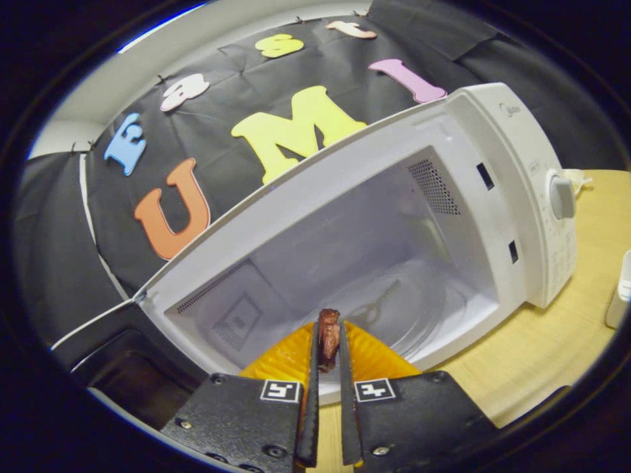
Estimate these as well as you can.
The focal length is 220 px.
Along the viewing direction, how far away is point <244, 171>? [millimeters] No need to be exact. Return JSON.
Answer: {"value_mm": 565}
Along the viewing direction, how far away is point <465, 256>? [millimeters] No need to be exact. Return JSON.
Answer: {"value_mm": 165}
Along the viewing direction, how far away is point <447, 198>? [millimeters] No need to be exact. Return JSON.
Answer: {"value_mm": 143}
